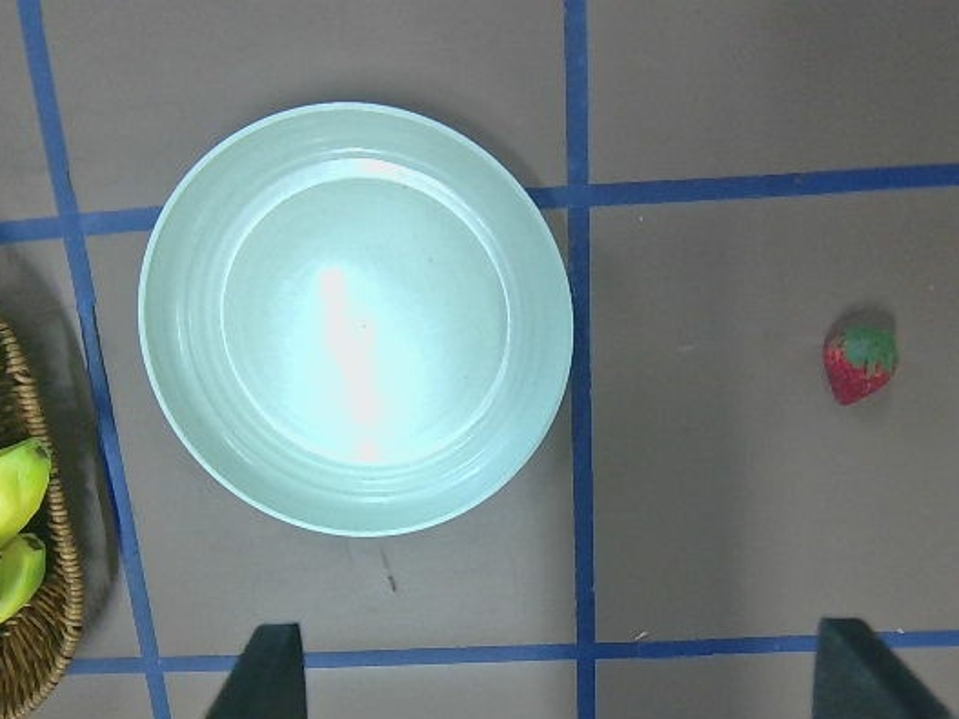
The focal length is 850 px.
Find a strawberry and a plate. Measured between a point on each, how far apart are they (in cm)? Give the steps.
Strawberry: pixel (859, 355), depth: about 38.0 cm
Plate: pixel (355, 299), depth: about 39.6 cm
Gap in the image plane: about 22.9 cm
Depth gap = 39.6 - 38.0 = 1.6 cm
Total distance = sqrt(gap in the image plane^2 + depth gap^2) = sqrt(22.9^2 + 1.6^2) = 23.0 cm
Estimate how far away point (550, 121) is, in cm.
37.8
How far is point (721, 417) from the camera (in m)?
0.417
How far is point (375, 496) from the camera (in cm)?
41.5
